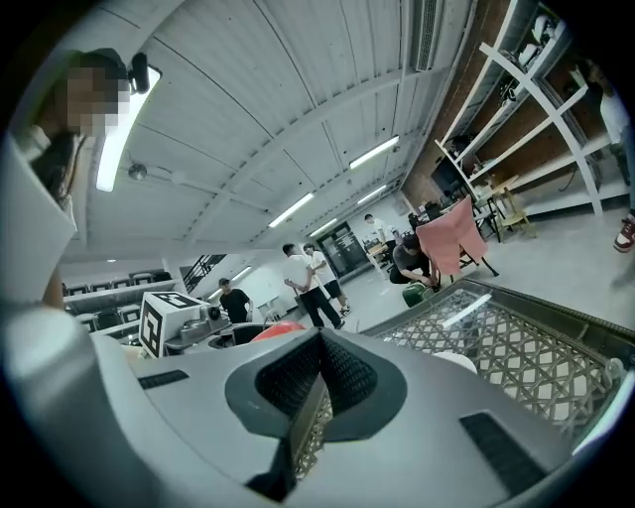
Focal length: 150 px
Prompt: depth from camera for point x=323, y=138
Response: ~2.24 m.

Prompt: Checking: how far is point x=432, y=344 from my camera right now?
Response: ~0.30 m.

Prompt: Is the distance from the camera to point x=444, y=321 greater than the distance to point x=352, y=148? True or false?
Response: False.

Prompt: Give the depth of point x=345, y=173 relative to the camera.
Response: ~3.53 m.

Prompt: What's the z-distance of point x=395, y=303 from the camera?
Response: ~2.19 m.

